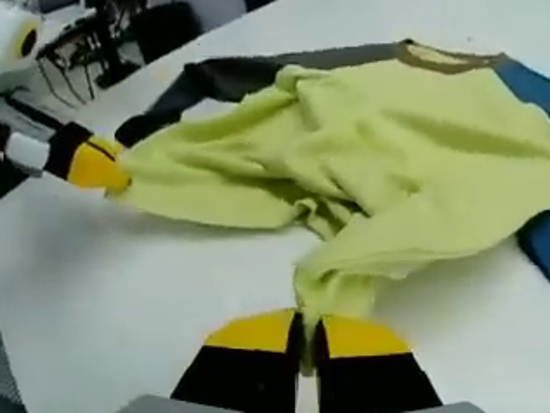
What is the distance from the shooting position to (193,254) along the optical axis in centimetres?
25.3

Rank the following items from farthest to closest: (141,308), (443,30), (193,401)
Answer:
(443,30) → (141,308) → (193,401)

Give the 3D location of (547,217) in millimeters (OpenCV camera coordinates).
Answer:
(170, 15, 185)

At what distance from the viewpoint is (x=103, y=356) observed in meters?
0.205

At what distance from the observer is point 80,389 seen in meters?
0.189

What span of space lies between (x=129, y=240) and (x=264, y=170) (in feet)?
0.402

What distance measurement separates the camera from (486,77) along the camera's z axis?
0.304 metres

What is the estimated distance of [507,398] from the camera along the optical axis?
5.16 inches

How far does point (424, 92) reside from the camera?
0.313 m

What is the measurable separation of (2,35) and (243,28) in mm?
504

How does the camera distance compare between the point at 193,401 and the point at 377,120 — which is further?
the point at 377,120

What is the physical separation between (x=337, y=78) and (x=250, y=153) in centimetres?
12.0

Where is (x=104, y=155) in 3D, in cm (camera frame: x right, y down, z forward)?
(-12.7, -3.4, 25.0)

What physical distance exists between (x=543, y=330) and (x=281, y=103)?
0.945 feet

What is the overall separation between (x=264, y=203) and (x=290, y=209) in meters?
0.021

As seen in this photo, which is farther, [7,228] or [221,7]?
[221,7]

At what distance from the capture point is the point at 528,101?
267mm

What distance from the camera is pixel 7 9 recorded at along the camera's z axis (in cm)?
18.8

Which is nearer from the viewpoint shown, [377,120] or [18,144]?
[18,144]

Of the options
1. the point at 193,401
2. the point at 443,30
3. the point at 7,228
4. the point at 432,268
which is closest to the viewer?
the point at 193,401

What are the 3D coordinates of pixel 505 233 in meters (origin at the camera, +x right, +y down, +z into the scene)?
(0.128, 0.020, 0.177)

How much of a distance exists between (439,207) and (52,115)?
0.296 m

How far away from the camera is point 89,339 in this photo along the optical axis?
0.216 meters
